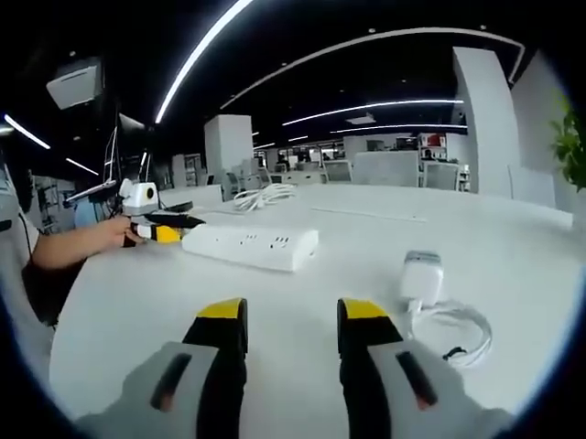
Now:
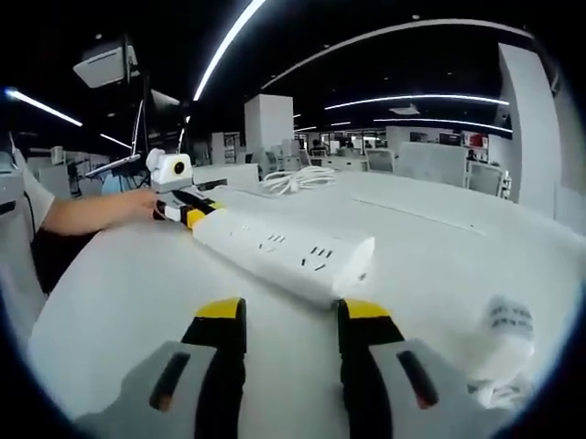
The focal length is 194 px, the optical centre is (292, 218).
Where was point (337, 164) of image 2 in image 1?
[296, 178]
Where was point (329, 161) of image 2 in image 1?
[288, 177]
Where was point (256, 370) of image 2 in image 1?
[261, 313]
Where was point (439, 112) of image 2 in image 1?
[396, 118]
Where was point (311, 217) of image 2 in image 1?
[278, 225]
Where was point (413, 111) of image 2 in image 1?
[369, 119]
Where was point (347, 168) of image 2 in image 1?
[306, 182]
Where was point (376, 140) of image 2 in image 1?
[334, 151]
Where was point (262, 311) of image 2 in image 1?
[255, 283]
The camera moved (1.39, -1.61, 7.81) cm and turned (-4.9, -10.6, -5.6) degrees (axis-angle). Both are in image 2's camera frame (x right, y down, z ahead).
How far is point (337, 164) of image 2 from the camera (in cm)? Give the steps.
Same point in image 1: (296, 178)
Lens distortion: small
With the camera's turn undone = (296, 178) rotated by (4.9, 10.6, 5.6) degrees = (338, 162)
Shift in y = 162 - 164 = -2 px, too small to triangulate
Depth ≈ 283.8 cm
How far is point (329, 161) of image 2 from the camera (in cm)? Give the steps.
Same point in image 1: (288, 177)
Lens distortion: small
With the camera's turn undone = (288, 177) rotated by (4.9, 10.6, 5.6) degrees = (330, 160)
Shift in x = 330 - 329 = 1 px, too small to triangulate
Depth ≈ 300.5 cm
